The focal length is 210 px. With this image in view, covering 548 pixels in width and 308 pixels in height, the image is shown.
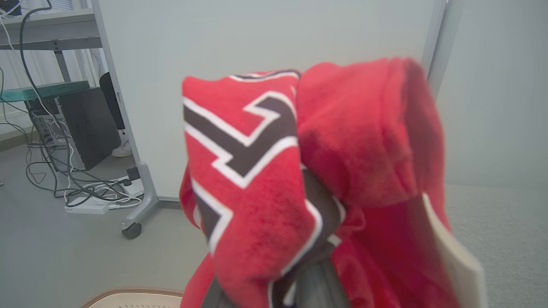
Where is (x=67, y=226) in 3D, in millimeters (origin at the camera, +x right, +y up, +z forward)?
(-812, -291, 813)

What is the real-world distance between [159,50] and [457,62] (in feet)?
2.810

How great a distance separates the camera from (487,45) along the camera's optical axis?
0.532 metres

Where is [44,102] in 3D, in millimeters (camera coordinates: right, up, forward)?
(-1197, 267, 1064)

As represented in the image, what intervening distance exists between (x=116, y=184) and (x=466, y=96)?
146.7cm

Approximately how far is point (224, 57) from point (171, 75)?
0.618 feet

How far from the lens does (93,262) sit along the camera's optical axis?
2.183 ft

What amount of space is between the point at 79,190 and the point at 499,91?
1.706m

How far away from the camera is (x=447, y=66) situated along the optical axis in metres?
0.568

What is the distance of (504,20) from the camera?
19.73 inches

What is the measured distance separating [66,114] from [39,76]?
40.26 inches

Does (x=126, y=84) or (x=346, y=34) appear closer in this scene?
(x=346, y=34)

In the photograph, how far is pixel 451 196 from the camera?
0.379 meters

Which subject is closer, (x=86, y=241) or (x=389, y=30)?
(x=389, y=30)

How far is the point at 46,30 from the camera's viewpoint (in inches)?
27.56

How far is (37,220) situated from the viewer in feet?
2.760

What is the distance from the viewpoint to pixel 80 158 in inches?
47.82

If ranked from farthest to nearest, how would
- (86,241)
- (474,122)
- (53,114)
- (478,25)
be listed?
1. (53,114)
2. (86,241)
3. (474,122)
4. (478,25)

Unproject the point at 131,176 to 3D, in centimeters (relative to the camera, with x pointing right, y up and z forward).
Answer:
(-74.0, -12.2, 110.5)

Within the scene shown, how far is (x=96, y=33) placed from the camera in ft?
2.246

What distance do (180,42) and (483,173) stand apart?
1.052m

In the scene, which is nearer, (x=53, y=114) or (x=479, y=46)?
(x=479, y=46)

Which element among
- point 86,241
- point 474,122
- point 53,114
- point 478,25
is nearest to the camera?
point 478,25
